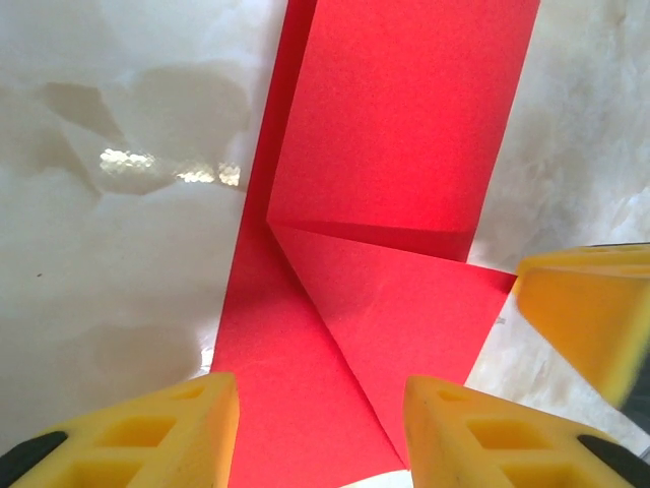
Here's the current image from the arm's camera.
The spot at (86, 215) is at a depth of 7.8 cm.
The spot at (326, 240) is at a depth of 11.0 cm.
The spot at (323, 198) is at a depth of 10.8 cm.
